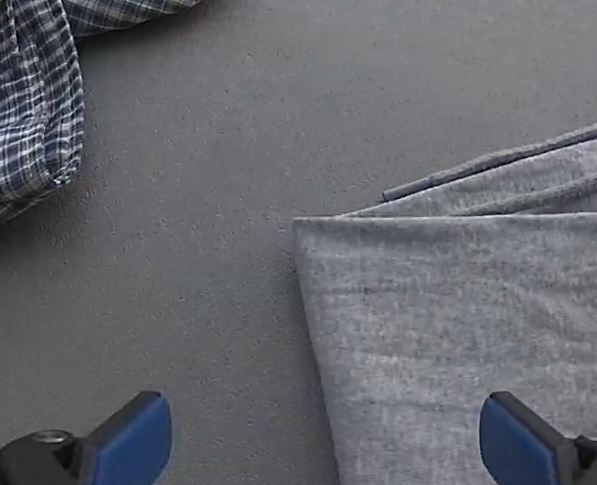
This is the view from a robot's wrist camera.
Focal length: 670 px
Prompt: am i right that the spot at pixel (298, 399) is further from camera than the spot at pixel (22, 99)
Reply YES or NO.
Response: NO.

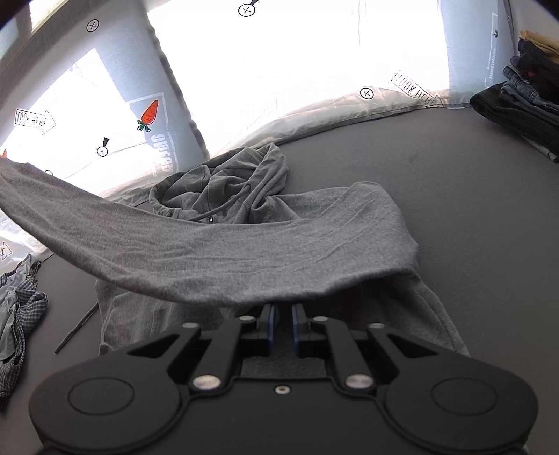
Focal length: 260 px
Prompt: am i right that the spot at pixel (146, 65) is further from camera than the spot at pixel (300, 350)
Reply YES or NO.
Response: YES.

